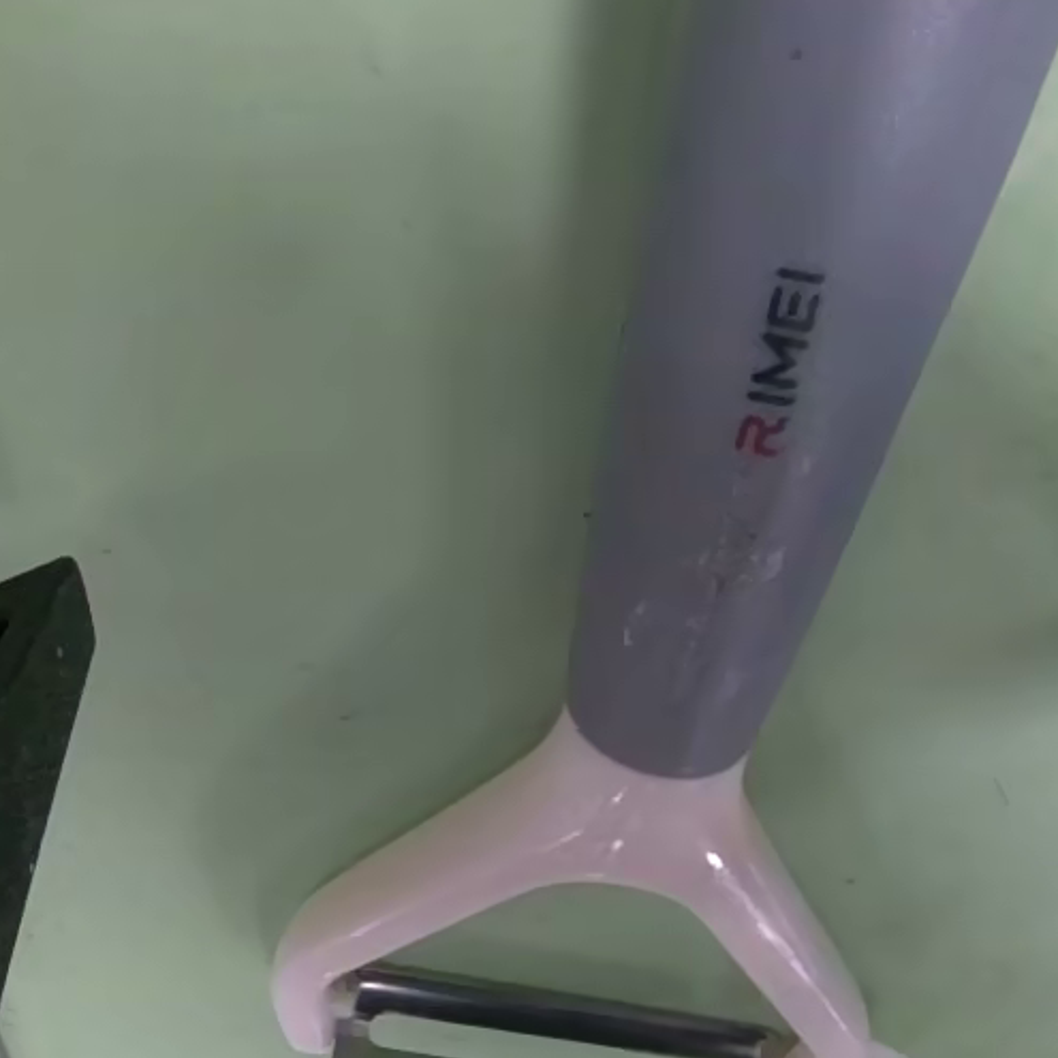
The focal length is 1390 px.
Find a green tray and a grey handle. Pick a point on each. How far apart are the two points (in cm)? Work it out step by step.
Green tray: at (92, 214), depth ≈ 11.1 cm
Grey handle: at (881, 11), depth ≈ 7.7 cm
Difference across the image ≈ 5.4 cm
Depth difference = 11.1 - 7.7 = 3.4 cm
Distance = √(difference across the image² + depth difference²) = √(5.4² + 3.4²) = 6.4 cm
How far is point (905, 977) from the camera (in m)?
0.151
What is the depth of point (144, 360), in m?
0.118
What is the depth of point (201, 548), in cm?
12.9
